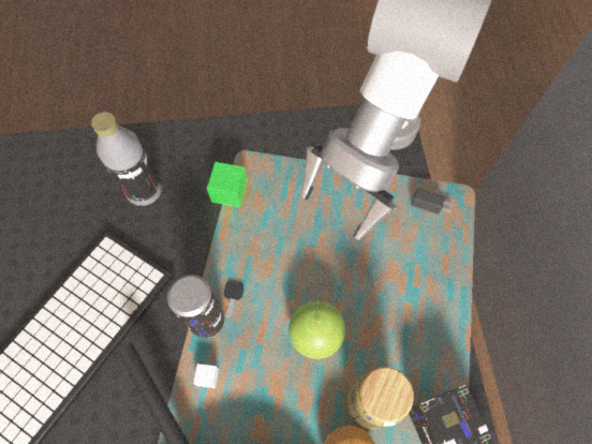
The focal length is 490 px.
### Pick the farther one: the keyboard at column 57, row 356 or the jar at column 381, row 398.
the keyboard

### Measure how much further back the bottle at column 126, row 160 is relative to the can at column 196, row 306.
9.3cm

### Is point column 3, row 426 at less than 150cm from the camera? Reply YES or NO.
YES

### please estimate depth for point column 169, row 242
77.4cm

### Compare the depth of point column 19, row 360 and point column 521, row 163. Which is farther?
point column 521, row 163

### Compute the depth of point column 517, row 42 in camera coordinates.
178.7cm

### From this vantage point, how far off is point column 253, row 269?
75.3cm

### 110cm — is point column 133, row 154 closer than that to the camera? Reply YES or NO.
YES

